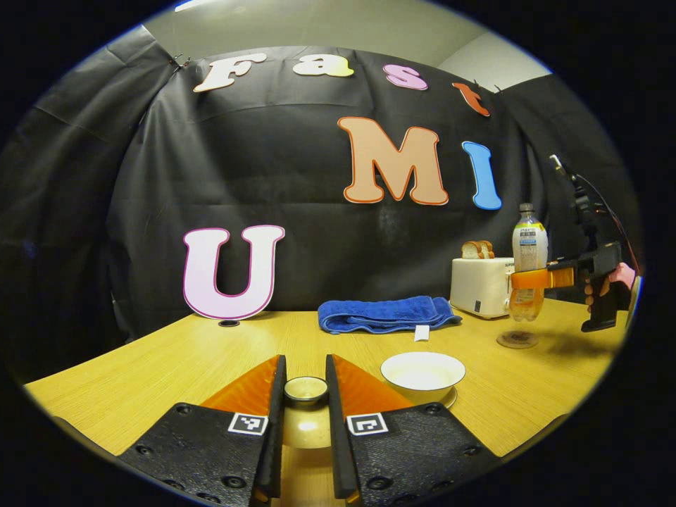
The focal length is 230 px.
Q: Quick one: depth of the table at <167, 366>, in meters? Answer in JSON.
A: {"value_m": 0.207}
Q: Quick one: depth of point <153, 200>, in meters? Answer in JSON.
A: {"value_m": 0.453}
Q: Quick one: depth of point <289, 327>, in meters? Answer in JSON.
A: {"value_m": 0.479}
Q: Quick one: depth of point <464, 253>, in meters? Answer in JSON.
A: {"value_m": 0.602}
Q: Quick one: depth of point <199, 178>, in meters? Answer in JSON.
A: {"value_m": 0.530}
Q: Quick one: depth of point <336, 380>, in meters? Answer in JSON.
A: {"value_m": 0.108}
